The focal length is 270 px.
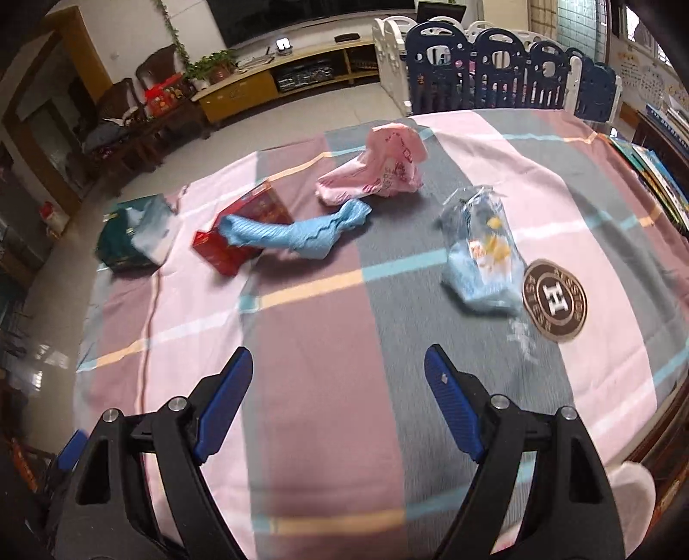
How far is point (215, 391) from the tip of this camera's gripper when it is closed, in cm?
6.7

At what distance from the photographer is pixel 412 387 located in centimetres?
18.2

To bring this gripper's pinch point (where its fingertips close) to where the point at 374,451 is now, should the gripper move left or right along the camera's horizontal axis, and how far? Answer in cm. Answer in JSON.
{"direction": "right", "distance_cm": 2.3}

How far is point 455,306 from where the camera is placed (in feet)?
0.678

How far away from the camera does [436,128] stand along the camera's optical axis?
0.339m

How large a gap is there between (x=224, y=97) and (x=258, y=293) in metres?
2.108

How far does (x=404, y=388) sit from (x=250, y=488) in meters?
0.151

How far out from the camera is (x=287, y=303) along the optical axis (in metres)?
0.242

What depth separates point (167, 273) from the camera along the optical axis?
0.994ft

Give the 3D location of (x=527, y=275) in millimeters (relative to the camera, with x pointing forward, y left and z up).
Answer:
(202, -173, 4)

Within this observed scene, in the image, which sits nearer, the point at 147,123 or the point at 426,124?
the point at 426,124

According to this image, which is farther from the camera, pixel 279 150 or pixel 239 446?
pixel 279 150

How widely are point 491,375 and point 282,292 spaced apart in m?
0.198

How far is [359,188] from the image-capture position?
0.261 metres

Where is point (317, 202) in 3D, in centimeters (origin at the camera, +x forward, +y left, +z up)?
(30.6, 2.9, 9.2)

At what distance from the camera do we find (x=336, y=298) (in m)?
0.234

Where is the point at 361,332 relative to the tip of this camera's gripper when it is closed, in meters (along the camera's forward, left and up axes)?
(0.084, -0.015, -0.007)

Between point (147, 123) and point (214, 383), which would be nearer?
point (214, 383)

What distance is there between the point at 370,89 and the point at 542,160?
1875 millimetres

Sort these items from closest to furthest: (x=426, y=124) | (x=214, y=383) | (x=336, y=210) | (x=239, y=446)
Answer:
1. (x=214, y=383)
2. (x=239, y=446)
3. (x=336, y=210)
4. (x=426, y=124)

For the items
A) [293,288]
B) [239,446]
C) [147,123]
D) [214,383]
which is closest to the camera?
[214,383]

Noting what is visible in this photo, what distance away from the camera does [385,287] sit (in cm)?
23.1

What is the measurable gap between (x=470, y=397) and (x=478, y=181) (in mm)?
284

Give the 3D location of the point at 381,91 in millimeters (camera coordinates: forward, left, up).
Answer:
(1590, -300, 1400)

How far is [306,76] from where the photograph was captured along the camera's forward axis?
1596 mm

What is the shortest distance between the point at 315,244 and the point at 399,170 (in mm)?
112

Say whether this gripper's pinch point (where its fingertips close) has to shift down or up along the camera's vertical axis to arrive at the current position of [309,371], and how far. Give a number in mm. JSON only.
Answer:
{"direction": "down", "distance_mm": 38}
